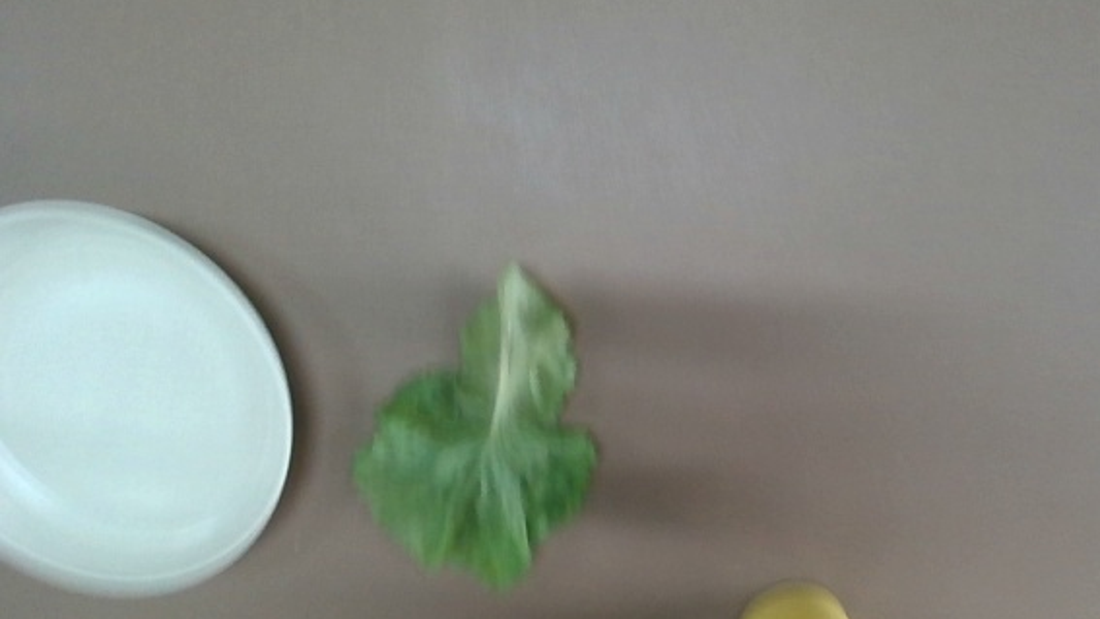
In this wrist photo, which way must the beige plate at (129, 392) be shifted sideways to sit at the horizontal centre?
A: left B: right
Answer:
B
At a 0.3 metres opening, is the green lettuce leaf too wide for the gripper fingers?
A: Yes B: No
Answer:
B
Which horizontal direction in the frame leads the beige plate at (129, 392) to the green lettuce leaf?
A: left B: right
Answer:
B
